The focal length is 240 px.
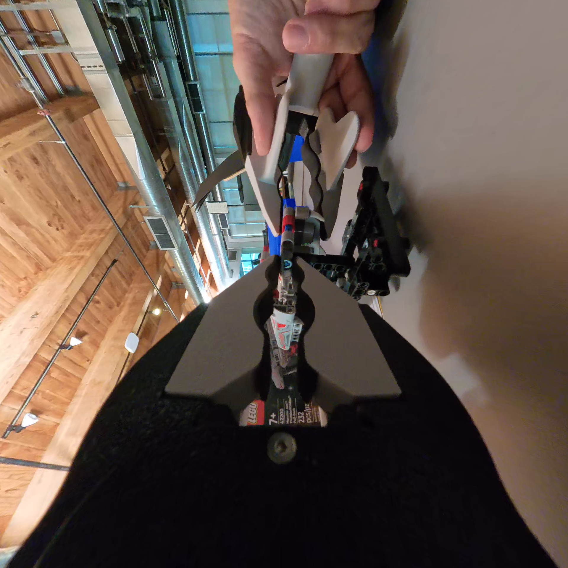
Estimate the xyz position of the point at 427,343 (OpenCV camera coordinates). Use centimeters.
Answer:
(7.4, 3.0, 12.3)

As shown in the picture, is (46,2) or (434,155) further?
(46,2)

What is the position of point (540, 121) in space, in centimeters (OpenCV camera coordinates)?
(7.1, -4.5, 6.6)

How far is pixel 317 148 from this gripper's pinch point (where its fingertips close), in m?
0.100

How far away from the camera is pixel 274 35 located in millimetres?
152

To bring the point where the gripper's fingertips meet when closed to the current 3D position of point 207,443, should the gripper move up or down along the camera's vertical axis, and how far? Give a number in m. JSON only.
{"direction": "down", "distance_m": 0.048}

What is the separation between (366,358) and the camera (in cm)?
7.4

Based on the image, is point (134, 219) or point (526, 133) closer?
point (526, 133)

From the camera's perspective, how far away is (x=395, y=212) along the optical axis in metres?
0.151

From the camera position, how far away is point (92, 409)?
2897mm

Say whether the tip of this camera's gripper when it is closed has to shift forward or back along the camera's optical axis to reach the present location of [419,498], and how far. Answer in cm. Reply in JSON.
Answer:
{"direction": "back", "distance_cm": 10.9}

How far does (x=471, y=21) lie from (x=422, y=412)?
0.135 m

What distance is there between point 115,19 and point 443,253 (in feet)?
18.856

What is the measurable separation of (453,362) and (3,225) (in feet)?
11.789

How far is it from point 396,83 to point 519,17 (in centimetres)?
8.0

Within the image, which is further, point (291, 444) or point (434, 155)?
point (434, 155)

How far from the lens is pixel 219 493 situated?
4.4cm

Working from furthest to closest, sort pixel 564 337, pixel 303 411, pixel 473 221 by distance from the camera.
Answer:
pixel 303 411, pixel 473 221, pixel 564 337

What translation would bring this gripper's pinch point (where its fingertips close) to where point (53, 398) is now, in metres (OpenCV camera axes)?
(-2.646, 1.328, 2.578)

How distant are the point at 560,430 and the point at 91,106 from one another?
444.4 centimetres

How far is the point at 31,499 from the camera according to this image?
2.354 metres

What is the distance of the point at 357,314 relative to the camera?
0.092 m

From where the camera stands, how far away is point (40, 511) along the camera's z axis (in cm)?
230.7

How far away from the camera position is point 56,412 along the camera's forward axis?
9.049 feet

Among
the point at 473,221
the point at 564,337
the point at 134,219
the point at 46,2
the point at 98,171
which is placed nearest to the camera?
the point at 564,337

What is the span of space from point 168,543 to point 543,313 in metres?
0.103

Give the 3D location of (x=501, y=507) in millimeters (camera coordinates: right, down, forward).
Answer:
(41, 42, 45)
